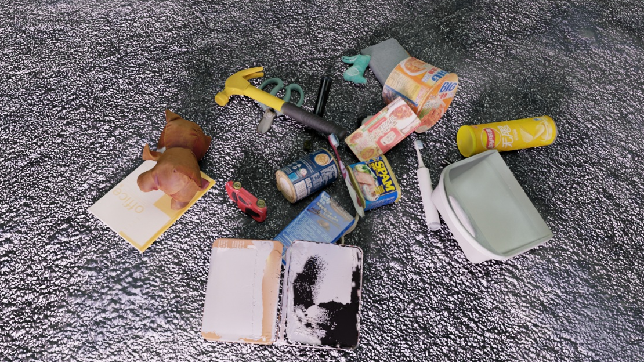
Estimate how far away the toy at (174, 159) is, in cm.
104.4
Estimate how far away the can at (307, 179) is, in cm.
108.0
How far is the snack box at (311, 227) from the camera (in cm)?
101.3
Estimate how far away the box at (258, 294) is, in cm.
91.4
